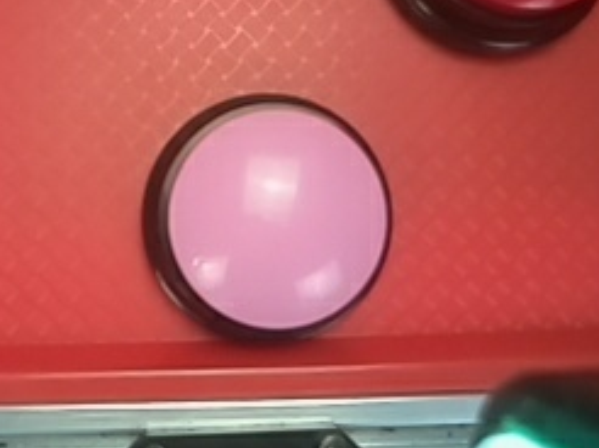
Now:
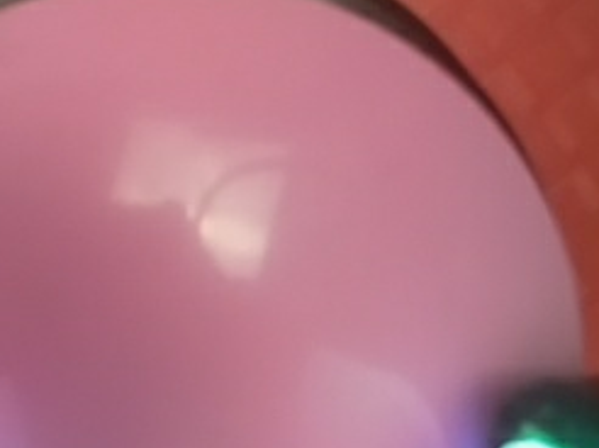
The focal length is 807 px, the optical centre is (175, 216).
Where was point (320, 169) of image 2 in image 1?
[302, 153]
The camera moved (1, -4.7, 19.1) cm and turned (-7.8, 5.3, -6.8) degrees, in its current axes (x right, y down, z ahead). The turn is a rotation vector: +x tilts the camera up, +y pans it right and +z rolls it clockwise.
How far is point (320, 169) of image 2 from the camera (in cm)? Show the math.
Match in image 1: (302, 153)
Lens distortion: small
Without the rotation = (302, 153) rotated by (7.8, -5.3, 6.8) degrees = (241, 53)
Shift in y = 53 - 169 = -116 px
Pixels from centre = 53 - 216 = -163 px
Depth = (focal length * move down - pixels from centre * move ahead) / shift = (807 * (-4.7) - (-163) * 19.1) / (-116) = (-3792.9 - (-3113.3)) / (-116) = -679.6 / (-116) = 5.9 cm
